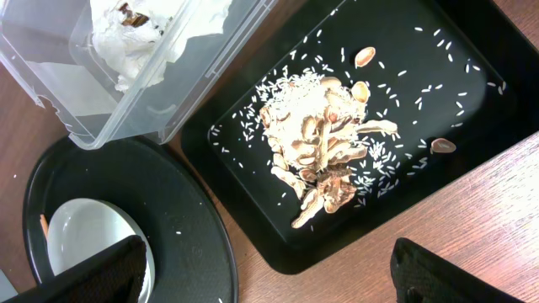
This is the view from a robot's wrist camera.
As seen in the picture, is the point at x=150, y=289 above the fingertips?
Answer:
No
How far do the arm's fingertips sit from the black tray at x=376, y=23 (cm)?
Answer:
Approximately 23.2 centimeters
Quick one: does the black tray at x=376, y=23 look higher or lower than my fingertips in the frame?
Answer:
Higher
